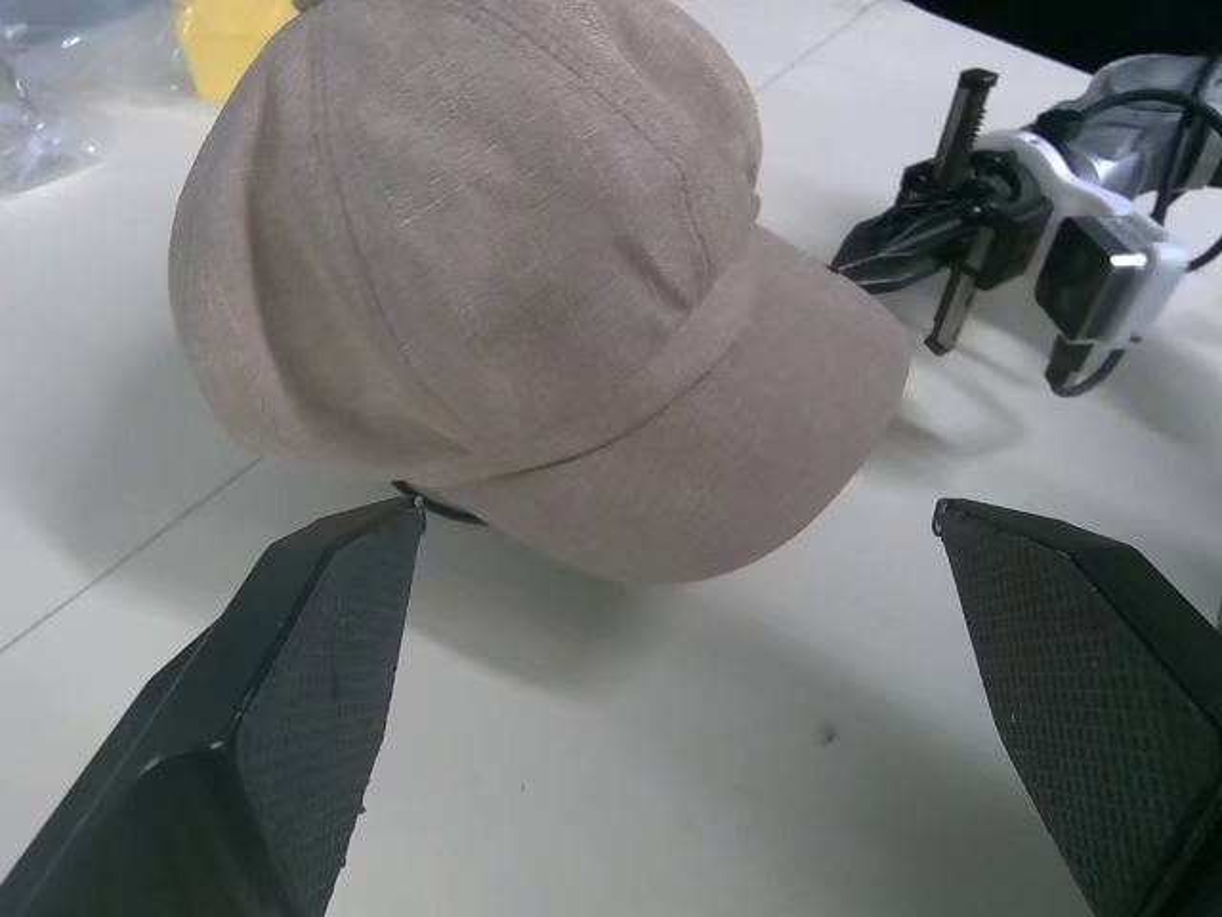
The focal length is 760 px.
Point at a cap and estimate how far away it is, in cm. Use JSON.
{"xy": [478, 272], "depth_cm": 16.5}
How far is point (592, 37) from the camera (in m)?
0.172
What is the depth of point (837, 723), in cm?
27.6
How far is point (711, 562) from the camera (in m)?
0.209
